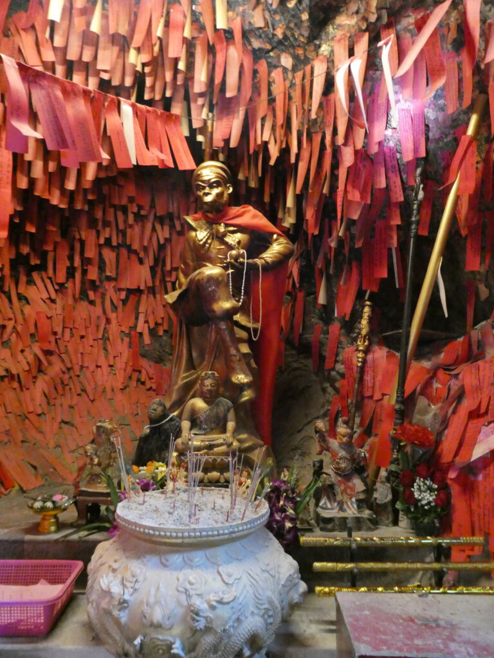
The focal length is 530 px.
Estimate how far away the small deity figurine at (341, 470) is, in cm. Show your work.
Edges: (342, 419), (346, 517)
Physical size ≈ 29.9 cm
Size in the image = sqrt((346 - 342)^2 + (517 - 419)^2) = 98 px
Depth = focal length * physical size / size in the image = 530 * 29.9 / 98 = 161.7 cm
